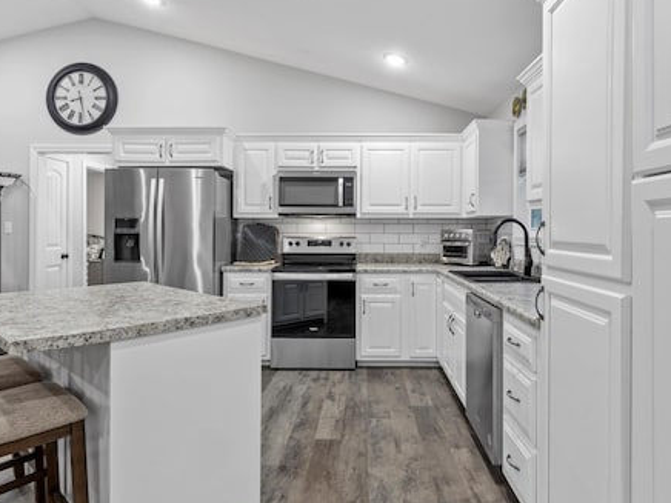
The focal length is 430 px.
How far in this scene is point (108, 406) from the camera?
4.71ft

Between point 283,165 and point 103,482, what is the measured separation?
306 cm

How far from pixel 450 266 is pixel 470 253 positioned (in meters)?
0.22

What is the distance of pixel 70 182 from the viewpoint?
16.1 ft

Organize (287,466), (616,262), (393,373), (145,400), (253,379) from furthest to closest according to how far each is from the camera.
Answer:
1. (393,373)
2. (287,466)
3. (253,379)
4. (145,400)
5. (616,262)

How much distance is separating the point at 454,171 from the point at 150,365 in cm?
324

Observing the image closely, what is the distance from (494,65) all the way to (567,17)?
1878 mm

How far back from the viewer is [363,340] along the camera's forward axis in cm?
385

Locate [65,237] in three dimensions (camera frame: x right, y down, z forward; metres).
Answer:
(-2.97, -0.17, 4.89)

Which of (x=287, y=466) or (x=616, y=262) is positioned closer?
(x=616, y=262)

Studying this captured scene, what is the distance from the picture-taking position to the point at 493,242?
3.84 metres

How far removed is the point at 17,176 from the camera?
14.6 ft

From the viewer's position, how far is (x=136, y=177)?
12.5ft

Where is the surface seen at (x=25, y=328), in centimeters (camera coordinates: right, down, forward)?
(-93, 23, 135)

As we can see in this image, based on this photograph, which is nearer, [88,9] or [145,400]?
[145,400]

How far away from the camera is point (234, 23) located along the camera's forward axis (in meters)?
3.62

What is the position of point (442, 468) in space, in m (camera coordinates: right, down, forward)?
(0.56, 1.12, 2.24)

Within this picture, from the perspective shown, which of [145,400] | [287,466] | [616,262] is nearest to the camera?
[616,262]

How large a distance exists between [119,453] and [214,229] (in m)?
2.57

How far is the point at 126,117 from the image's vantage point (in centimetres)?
447

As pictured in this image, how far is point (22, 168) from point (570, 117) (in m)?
5.15

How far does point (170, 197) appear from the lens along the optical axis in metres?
3.79

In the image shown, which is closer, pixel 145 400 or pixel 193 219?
pixel 145 400
